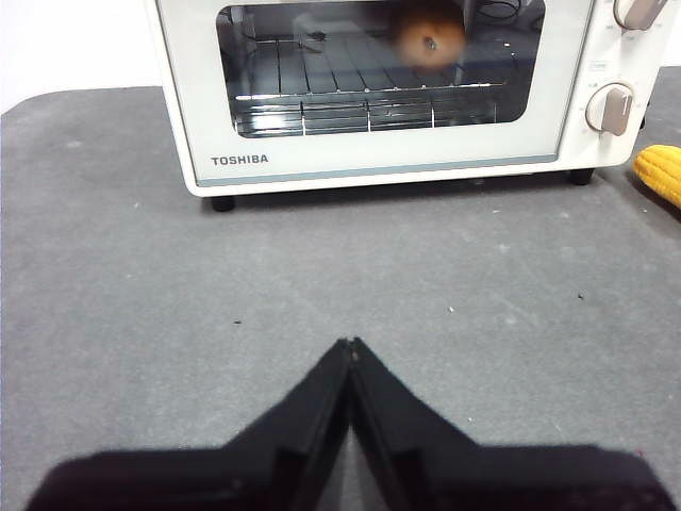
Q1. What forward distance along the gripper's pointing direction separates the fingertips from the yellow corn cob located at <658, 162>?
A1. about 30.3 centimetres

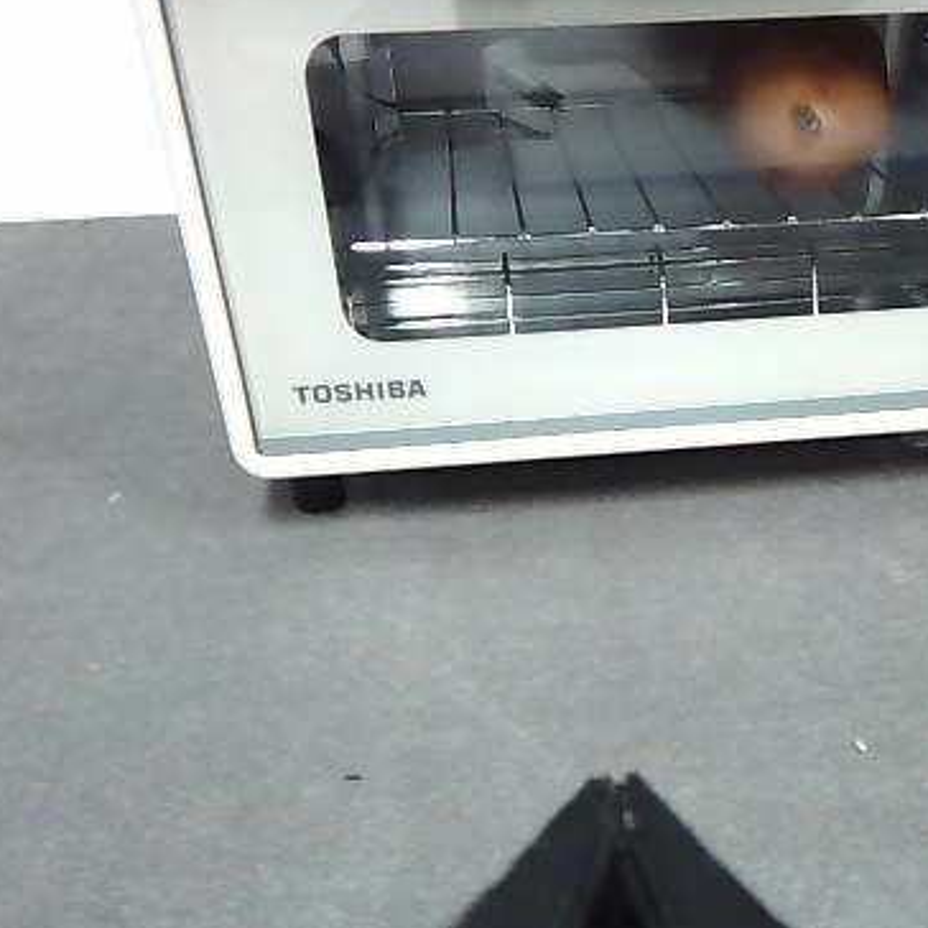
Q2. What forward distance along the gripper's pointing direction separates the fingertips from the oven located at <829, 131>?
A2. about 26.7 centimetres

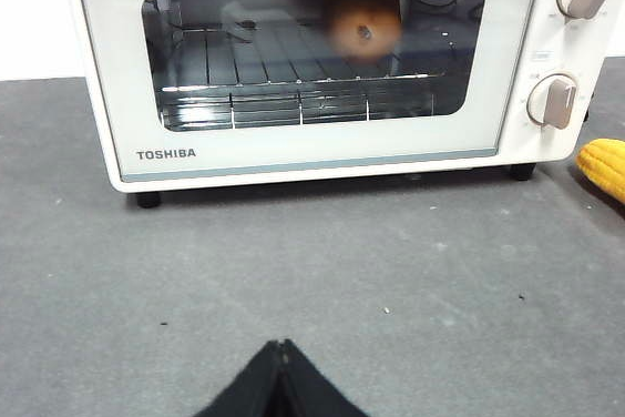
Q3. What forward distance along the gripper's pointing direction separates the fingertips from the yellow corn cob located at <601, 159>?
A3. about 30.1 centimetres

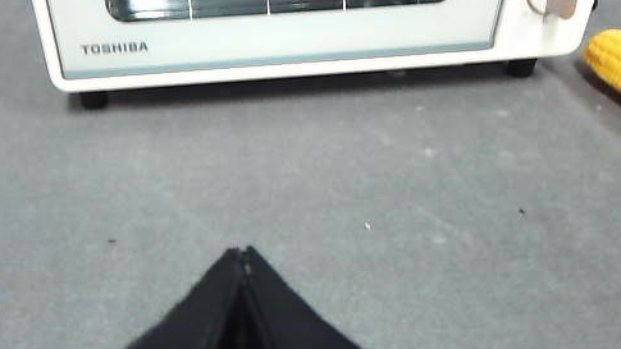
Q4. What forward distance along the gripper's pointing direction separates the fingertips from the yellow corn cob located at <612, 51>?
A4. about 30.1 centimetres

